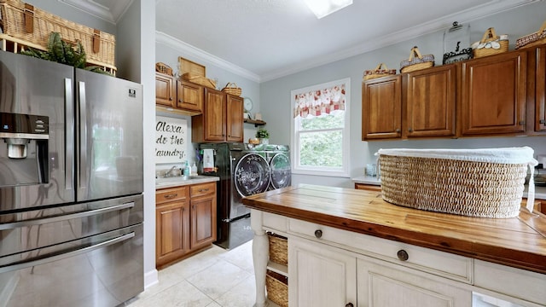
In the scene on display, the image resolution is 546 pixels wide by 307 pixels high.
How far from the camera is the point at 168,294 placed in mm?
1805

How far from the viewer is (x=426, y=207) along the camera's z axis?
0.92 metres

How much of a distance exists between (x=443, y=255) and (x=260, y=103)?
12.9 ft

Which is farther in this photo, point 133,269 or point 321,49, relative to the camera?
point 321,49

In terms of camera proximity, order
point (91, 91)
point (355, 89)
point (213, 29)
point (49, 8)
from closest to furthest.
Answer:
point (91, 91), point (49, 8), point (213, 29), point (355, 89)

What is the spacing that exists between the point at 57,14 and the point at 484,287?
3.47m

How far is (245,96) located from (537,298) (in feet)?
13.0

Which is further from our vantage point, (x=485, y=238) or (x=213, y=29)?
(x=213, y=29)

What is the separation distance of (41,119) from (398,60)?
365 centimetres

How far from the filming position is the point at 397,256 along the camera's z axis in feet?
2.65

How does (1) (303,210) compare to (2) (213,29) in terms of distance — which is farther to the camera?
(2) (213,29)

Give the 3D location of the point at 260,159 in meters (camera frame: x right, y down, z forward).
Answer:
(-0.18, 0.08, 3.04)

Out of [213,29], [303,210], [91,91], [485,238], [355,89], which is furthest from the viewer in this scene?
[355,89]

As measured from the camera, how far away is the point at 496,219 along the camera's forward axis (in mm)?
795

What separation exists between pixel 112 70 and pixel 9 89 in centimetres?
73

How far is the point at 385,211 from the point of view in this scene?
0.96m

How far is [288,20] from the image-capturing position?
7.91 feet

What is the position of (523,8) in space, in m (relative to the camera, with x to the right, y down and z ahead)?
(2.58, -1.50, 2.11)

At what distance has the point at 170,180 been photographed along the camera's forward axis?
2.45m

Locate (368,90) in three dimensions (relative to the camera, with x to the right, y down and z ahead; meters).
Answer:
(1.26, -0.83, 2.71)

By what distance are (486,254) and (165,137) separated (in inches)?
122

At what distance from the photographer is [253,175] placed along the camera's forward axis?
2.95m

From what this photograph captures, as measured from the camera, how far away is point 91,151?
148cm
